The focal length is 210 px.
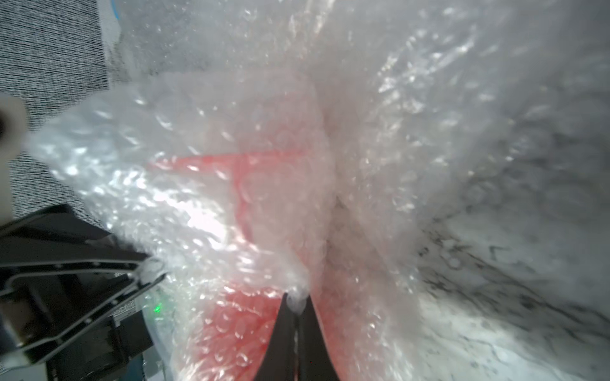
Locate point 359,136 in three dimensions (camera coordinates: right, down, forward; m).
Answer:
(0.030, -0.022, 0.104)

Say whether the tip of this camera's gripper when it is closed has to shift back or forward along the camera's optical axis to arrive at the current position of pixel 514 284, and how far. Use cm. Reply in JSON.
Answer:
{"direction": "back", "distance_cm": 1.9}

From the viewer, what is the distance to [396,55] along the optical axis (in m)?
0.089

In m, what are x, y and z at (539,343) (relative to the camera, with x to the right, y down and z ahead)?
(0.085, 0.051, 0.075)

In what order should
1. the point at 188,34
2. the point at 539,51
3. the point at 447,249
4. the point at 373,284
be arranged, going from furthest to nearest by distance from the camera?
the point at 188,34, the point at 373,284, the point at 447,249, the point at 539,51

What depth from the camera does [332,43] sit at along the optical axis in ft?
0.346

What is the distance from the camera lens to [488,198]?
0.254 feet

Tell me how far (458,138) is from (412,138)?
0.62 inches

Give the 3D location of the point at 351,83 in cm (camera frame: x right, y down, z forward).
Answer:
(2.6, -4.6, 10.3)

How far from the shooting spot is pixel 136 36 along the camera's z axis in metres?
0.281

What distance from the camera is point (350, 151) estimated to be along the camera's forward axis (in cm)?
10.8

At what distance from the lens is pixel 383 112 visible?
9.5 centimetres

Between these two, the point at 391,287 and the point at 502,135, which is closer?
the point at 502,135

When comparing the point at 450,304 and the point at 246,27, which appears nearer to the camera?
the point at 450,304

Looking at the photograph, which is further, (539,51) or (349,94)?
(349,94)

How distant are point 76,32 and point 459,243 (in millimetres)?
713

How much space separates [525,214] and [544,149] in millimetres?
20

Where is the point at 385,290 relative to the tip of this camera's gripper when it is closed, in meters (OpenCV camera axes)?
(0.044, -0.001, 0.014)

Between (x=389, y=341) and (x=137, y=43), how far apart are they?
40.1 cm

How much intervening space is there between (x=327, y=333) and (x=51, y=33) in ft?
2.276

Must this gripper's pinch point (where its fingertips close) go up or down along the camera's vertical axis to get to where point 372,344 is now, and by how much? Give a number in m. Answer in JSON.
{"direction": "down", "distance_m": 0.032}

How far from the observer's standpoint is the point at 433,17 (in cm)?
7.9

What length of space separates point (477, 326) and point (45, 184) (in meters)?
0.747

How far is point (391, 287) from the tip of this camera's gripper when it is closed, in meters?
0.048

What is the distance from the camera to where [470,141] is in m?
0.078

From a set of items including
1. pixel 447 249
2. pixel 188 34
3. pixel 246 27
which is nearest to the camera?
pixel 447 249

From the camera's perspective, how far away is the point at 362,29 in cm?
9.6
